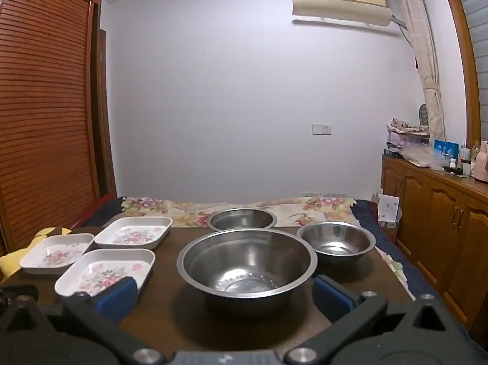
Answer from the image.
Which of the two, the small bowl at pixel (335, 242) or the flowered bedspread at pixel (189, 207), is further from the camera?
the flowered bedspread
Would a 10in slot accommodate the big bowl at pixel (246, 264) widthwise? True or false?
true
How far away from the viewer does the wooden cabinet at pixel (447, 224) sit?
44.6in
